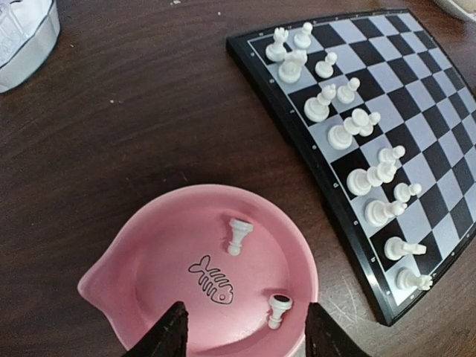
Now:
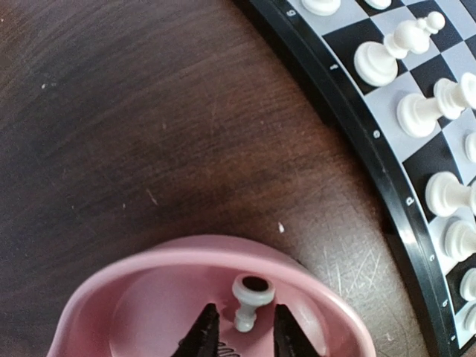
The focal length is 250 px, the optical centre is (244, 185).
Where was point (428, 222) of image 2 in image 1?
[350, 199]
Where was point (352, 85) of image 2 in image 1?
[301, 121]
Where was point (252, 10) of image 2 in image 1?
[250, 77]
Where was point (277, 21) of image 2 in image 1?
[263, 84]
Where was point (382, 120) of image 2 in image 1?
[318, 140]
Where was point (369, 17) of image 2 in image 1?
[317, 83]
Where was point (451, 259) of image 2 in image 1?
[372, 227]
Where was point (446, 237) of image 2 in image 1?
[365, 210]
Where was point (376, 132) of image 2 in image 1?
[314, 146]
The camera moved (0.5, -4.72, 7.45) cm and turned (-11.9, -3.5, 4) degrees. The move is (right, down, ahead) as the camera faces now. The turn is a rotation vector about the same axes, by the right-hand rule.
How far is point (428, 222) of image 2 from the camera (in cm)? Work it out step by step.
Same point in image 1: (350, 199)
Lens distortion: too large to triangulate
Depth by eye ≈ 9.0 cm
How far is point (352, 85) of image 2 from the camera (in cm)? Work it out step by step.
Same point in image 1: (301, 121)
Lens distortion: too large to triangulate
Depth by eye ≈ 9.0 cm
